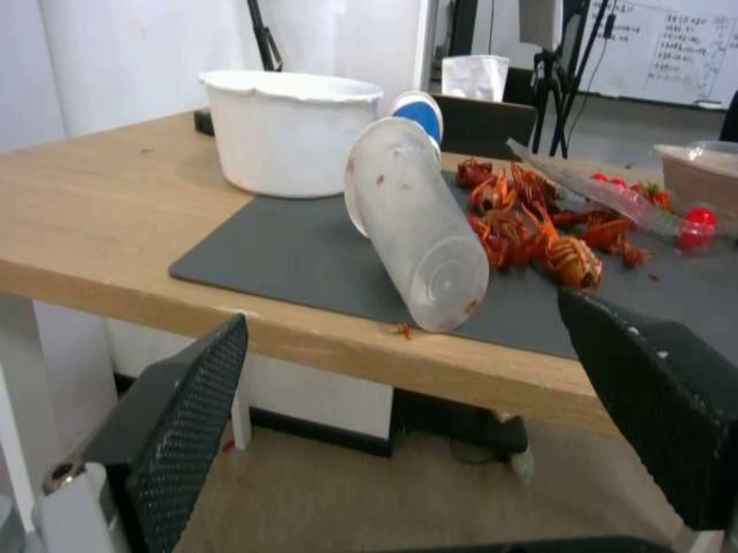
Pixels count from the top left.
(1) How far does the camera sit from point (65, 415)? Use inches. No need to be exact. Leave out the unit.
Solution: 42
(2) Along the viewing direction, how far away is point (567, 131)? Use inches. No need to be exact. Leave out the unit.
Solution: 105
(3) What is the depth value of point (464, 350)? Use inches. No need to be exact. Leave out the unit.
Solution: 9
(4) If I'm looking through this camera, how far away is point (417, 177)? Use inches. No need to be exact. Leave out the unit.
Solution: 11
